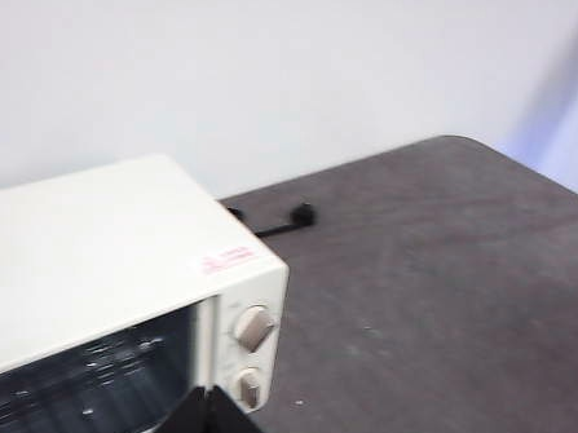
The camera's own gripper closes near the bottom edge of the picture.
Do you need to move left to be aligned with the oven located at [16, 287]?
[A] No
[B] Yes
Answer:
B
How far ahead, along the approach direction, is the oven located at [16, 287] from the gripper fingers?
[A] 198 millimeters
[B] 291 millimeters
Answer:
B
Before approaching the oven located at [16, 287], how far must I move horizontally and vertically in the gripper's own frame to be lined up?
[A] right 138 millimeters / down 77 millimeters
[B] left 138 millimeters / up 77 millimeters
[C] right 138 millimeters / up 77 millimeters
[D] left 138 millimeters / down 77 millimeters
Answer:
D
